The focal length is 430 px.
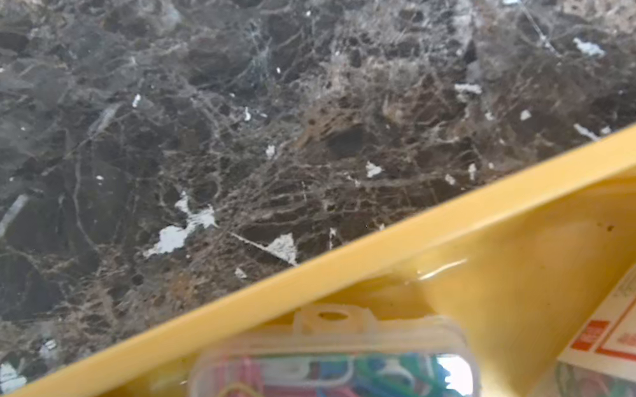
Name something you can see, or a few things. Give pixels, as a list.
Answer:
- storage box [459,226]

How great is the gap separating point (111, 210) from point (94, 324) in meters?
0.033

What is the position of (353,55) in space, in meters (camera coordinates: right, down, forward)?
(0.012, -0.044, 0.139)

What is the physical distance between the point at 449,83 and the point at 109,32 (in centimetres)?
11.4

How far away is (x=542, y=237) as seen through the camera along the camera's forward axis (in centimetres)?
12.8

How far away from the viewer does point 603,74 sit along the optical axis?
0.440 ft

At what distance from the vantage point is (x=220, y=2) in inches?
5.61

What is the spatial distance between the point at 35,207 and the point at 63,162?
0.016m

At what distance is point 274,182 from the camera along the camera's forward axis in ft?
0.451

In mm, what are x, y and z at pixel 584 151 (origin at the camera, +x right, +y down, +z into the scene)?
(45, -8, 70)

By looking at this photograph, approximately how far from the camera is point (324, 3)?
0.461 feet

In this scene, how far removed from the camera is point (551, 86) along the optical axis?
5.30 inches

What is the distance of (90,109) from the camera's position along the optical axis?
0.143 meters

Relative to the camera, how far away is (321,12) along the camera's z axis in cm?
14.0

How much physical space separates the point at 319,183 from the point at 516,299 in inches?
2.71
